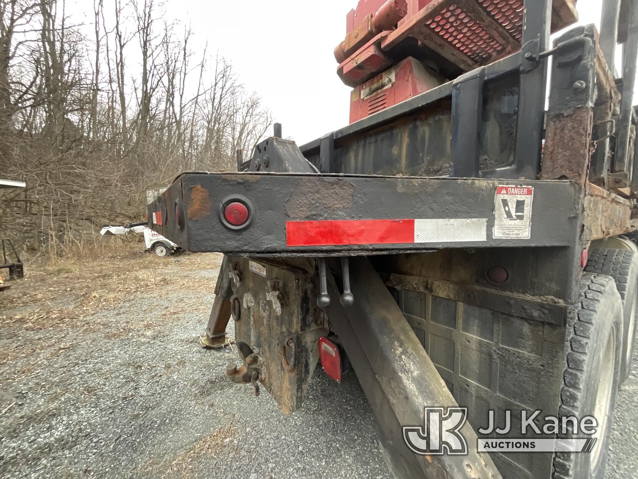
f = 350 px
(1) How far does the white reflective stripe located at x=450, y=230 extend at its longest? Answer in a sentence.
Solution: From one end to the other, the white reflective stripe located at x=450, y=230 is roughly 163 mm.
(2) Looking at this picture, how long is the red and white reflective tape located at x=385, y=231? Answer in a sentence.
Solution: From one end to the other, the red and white reflective tape located at x=385, y=231 is roughly 435 mm.
